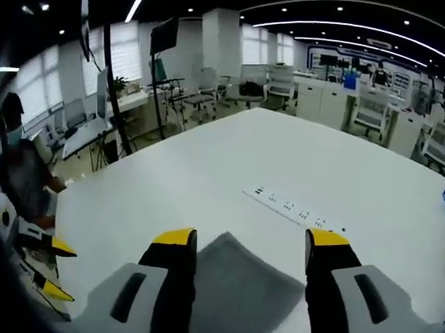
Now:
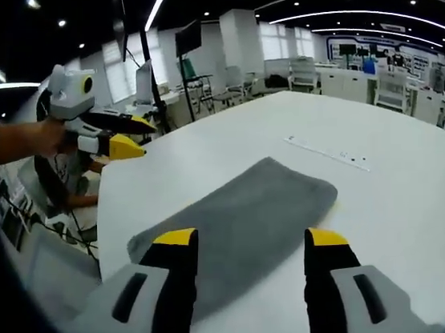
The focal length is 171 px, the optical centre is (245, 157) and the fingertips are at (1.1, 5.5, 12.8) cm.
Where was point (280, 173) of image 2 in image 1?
[241, 259]
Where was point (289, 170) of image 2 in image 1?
[251, 256]
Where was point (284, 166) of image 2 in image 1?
[245, 249]
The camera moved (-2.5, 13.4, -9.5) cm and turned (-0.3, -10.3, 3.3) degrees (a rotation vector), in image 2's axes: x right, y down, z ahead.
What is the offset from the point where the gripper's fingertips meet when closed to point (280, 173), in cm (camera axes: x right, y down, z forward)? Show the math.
Same point in image 1: (241, 259)
Lens distortion: too large to triangulate
Depth by eye ≈ 34.9 cm
Right of the camera = (x - centre x) * depth / focal length = (280 - 245) * 34.9 / 171 = 7.1 cm
Down from the camera = (y - centre y) * depth / focal length = (173 - 157) * 34.9 / 171 = 3.3 cm
From the fingertips = (right, down, depth) - fingertips = (7.1, 3.3, 34.9) - (1.1, 5.5, 12.8) = (6.0, -2.2, 22.1) cm
Between the fingers? no
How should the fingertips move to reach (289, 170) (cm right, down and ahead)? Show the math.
Same point in image 1: (251, 256)
Lens distortion: too large to triangulate
Depth by eye ≈ 34.6 cm
Right of the camera ≈ 8.9 cm
Down from the camera ≈ 2.9 cm
From the fingertips = (right, down, depth) - fingertips = (8.9, 2.9, 34.6) - (1.1, 5.5, 12.8) = (7.8, -2.6, 21.8) cm
Between the fingers? no
